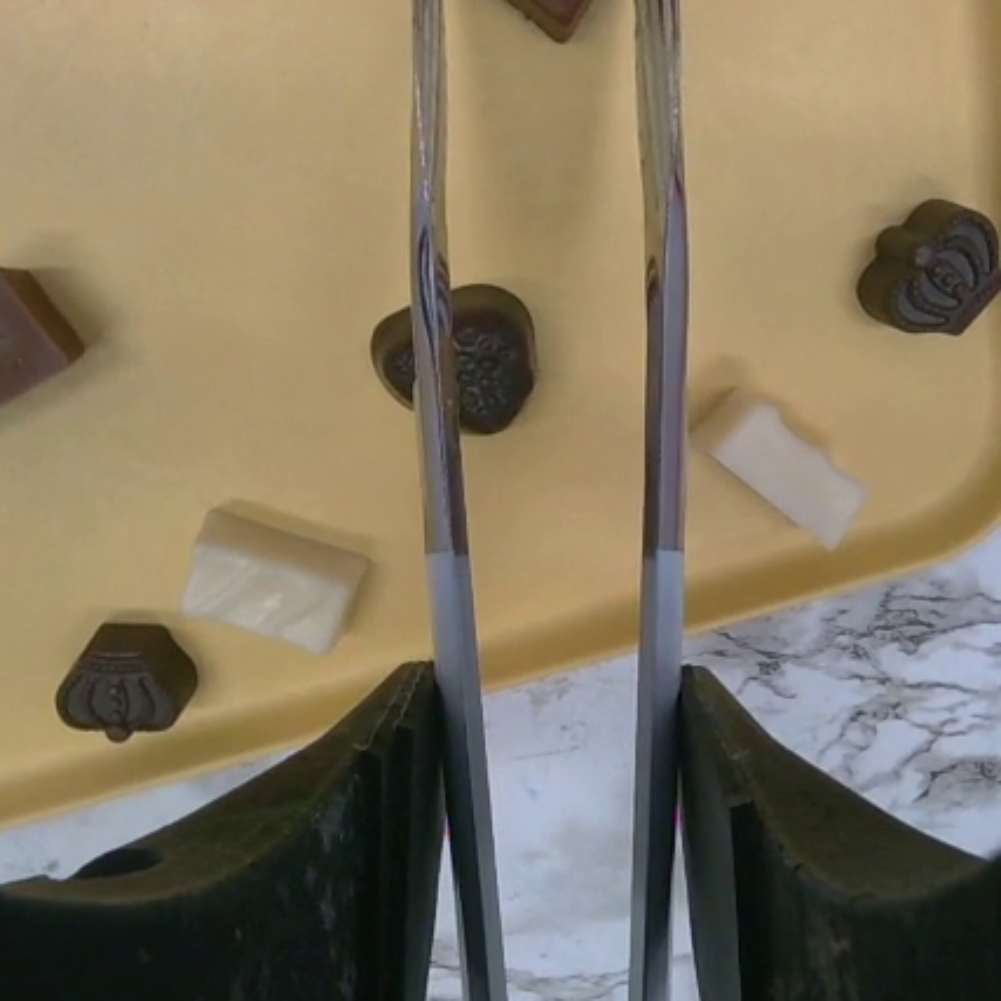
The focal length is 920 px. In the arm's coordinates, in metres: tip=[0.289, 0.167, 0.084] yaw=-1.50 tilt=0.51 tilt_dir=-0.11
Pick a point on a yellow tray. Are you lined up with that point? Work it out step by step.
Yellow tray: pixel (191, 162)
Where the gripper would land: (543, 548)
Error right in the image ≈ -0.064 m
Error up in the image ≈ 0.084 m
Image right, in the arm's axes = (cos(yaw), sin(yaw)) = (cos(-1.50), sin(-1.50)) = (0.071, -0.997)
Image up, in the arm's axes = (-sin(yaw), cos(yaw)) = (0.997, 0.071)
Move = error right × image right + error up × image up = -0.064 × (0.071, -0.997) + 0.084 × (0.997, 0.071) = (0.079, 0.070) m
Goal = tip + move = (0.289, 0.167) + (0.079, 0.070) = (0.368, 0.237) m
Length of the move = √(0.079² + 0.070²) = 0.106 m
Lined up (within 0.02 m)? 0.106 ≥ 0.02, so no
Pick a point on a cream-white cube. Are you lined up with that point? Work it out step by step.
Cream-white cube: pixel (277, 584)
Where the gripper would land: (543, 548)
Error right in the image ≈ -0.057 m
Error up in the image ≈ 0.001 m
Image right, in the arm's axes = (cos(yaw), sin(yaw)) = (cos(-1.50), sin(-1.50)) = (0.071, -0.997)
Image up, in the arm's axes = (-sin(yaw), cos(yaw)) = (0.997, 0.071)
Move = error right × image right + error up × image up = -0.057 × (0.071, -0.997) + 0.001 × (0.997, 0.071) = (-0.003, 0.057) m
Goal = tip + move = (0.289, 0.167) + (-0.003, 0.057) = (0.286, 0.224) m
Length of the move = √((-0.003)² + 0.057²) = 0.057 m
Lined up (within 0.02 m)? 0.057 ≥ 0.02, so no
